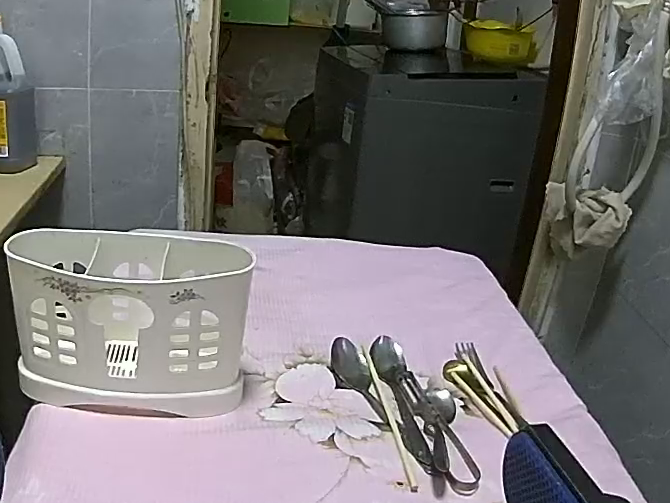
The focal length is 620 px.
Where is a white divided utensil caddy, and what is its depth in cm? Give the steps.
Pixel: (127, 322)
Endpoints: (15, 311), (243, 330)
Size in pixels = sqrt((243 - 15)^2 + (330 - 311)^2) = 229 px
True size: about 17.8 cm
Distance from the camera = focal length * true size / size in pixels = 620 * 17.8 / 229 = 48.2 cm
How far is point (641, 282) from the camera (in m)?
1.005
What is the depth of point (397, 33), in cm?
162.8
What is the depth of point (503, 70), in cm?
141.9
